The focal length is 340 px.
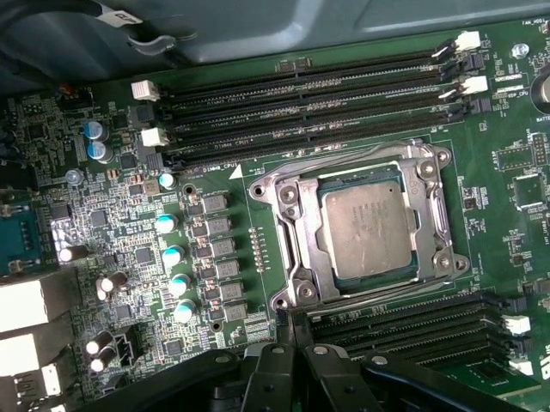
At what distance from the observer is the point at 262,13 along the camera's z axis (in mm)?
139

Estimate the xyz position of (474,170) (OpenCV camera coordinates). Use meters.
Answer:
(0.105, -0.022, 0.176)

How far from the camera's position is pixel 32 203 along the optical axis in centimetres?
15.5

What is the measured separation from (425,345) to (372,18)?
15.9cm

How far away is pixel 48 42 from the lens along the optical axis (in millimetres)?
121

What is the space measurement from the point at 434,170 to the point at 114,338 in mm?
170

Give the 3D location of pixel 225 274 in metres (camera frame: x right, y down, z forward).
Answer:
(-0.022, 0.029, 0.158)

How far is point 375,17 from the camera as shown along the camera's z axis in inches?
5.90

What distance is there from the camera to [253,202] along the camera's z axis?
0.542ft

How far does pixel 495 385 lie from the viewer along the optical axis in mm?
151

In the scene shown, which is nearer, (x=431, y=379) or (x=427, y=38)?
(x=431, y=379)

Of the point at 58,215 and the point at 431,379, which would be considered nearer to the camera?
the point at 431,379

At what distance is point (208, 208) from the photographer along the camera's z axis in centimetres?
15.7

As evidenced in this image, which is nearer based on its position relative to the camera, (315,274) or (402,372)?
(402,372)

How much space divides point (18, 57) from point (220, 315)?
13.3 centimetres

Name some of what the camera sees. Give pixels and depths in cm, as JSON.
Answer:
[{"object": "small flat square silver-grey cpu", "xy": [369, 228], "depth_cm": 16.3}, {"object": "green motherboard", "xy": [130, 257], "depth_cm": 16.1}]

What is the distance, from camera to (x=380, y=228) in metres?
0.16
